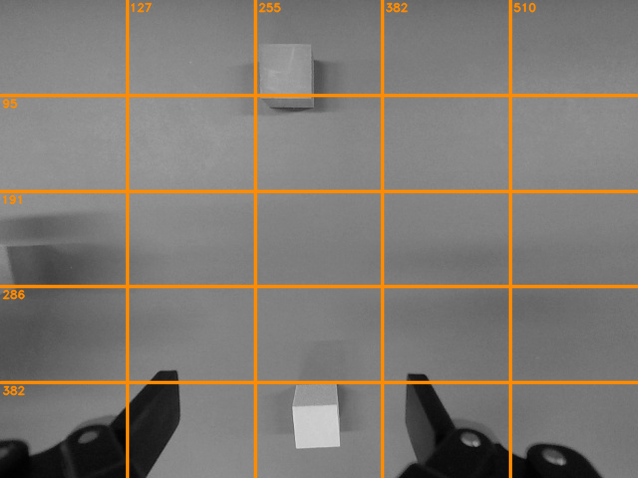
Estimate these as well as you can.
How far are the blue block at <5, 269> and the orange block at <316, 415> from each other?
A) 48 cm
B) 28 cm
A) 48 cm
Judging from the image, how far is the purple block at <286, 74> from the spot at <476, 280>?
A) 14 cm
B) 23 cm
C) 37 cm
C) 37 cm
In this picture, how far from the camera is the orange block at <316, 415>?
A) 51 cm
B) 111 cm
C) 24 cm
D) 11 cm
A) 51 cm
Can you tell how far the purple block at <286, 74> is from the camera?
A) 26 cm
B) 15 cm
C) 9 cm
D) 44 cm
D) 44 cm
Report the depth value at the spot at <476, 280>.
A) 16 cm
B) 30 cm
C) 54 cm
C) 54 cm
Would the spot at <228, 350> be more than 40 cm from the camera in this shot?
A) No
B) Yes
B) Yes
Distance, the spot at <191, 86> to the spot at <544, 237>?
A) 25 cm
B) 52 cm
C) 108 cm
B) 52 cm
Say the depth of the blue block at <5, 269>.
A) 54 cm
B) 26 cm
A) 54 cm
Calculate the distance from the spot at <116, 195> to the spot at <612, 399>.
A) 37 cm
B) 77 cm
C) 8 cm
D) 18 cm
B) 77 cm
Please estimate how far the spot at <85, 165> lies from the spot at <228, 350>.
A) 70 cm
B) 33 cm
B) 33 cm
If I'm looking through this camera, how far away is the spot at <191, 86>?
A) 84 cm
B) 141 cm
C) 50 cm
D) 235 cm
C) 50 cm
